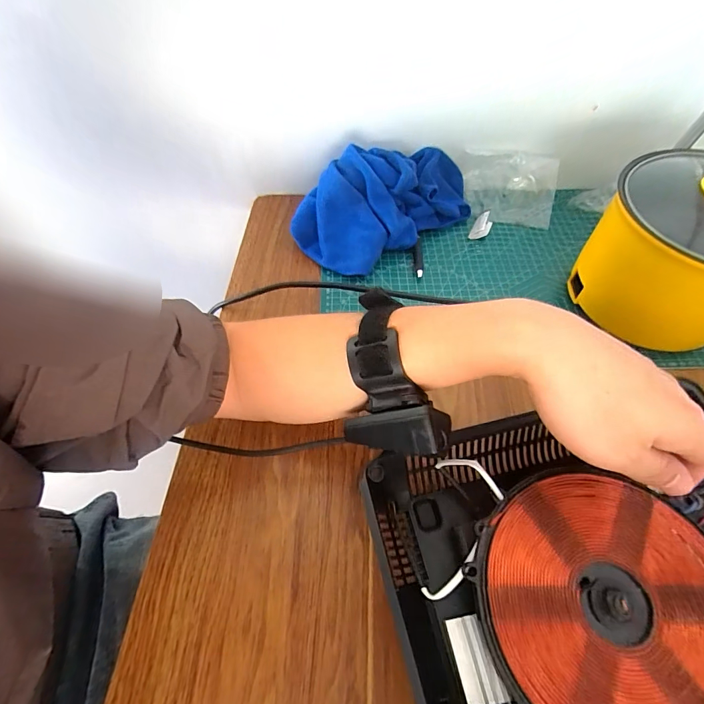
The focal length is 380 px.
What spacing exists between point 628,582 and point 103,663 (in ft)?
1.412

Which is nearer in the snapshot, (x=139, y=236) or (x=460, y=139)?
(x=460, y=139)

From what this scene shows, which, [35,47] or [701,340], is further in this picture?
[35,47]

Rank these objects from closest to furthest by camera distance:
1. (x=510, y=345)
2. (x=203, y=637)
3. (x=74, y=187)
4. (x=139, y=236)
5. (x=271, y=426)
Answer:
(x=510, y=345) < (x=203, y=637) < (x=271, y=426) < (x=74, y=187) < (x=139, y=236)

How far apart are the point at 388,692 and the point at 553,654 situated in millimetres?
114

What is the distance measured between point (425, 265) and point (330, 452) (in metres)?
0.259

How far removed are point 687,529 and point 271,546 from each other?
11.48 inches

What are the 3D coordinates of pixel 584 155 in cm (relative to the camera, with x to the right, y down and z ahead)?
(33.2, -28.0, 54.3)

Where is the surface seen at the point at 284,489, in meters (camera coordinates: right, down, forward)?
(-0.059, 0.119, 0.326)

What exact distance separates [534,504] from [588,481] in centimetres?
4.4

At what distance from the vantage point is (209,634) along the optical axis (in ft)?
0.886

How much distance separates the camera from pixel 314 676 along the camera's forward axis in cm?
25.9

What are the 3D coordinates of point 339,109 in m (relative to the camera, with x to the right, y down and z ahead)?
(-0.013, -0.247, 0.384)

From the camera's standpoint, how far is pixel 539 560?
244mm

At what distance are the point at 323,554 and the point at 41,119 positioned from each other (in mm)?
657

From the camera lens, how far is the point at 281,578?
0.290 meters

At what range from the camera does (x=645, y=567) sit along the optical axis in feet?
0.789

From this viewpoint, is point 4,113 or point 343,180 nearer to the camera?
point 343,180

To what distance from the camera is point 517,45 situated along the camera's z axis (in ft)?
0.991

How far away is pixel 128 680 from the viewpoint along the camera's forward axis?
25.7 cm

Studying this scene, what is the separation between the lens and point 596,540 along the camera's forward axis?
0.250 metres

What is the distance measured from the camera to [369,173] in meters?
0.432

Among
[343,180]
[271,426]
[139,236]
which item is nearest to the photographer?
[271,426]
